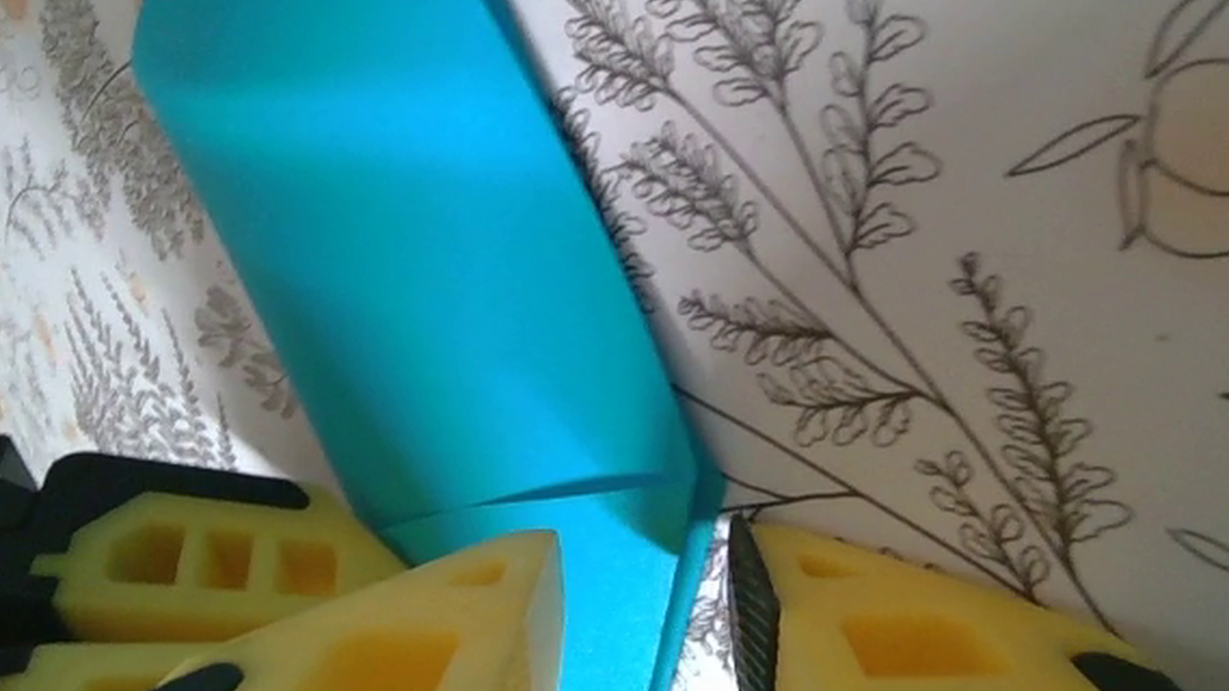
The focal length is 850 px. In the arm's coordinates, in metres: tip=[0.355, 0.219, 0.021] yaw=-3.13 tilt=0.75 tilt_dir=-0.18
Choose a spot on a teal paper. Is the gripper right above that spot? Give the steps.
Teal paper: pixel (348, 104)
Where the gripper would land: (689, 536)
Gap right in the picture ≈ -0.058 m
Gap up in the picture ≈ 0.046 m
Picture right, in the arm's axes = (cos(yaw), sin(yaw)) = (cos(-3.13), sin(-3.13)) = (-1.000, -0.012)
Picture up, in the arm's axes = (-sin(yaw), cos(yaw)) = (0.012, -1.000)
Move = gap right · picture right + gap up · picture up = -0.058 · (-1.000, -0.012) + 0.046 · (0.012, -1.000) = (0.059, -0.045) m
Goal = tip + move = (0.355, 0.219) + (0.059, -0.045) = (0.414, 0.174) m
Length of the move = √(0.059² + (-0.045)²) = 0.074 m
Lined up (within 0.02 m)? 0.074 ≥ 0.02, so no
